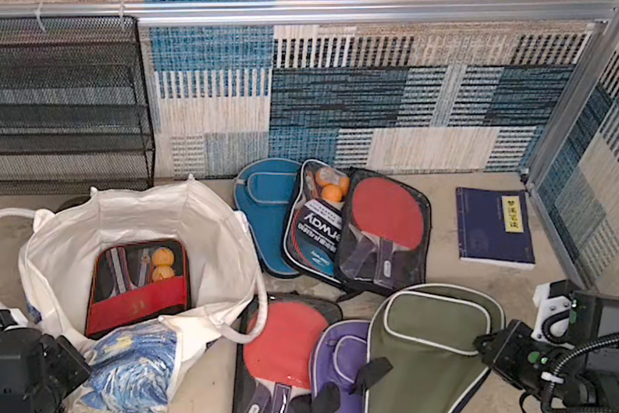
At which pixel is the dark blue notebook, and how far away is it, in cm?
(495, 226), 113.8 cm
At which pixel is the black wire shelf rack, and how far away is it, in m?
(46, 102), 1.111 m
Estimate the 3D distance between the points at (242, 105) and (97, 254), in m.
0.393
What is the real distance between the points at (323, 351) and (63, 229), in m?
0.436
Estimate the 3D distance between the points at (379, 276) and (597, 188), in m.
0.434
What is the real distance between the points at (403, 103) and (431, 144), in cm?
13.3
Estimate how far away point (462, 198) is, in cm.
118.6
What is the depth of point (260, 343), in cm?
95.0
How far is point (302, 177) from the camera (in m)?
1.132
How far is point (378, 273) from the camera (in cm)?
102.3
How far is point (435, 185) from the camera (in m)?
1.223
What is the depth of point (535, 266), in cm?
107.0
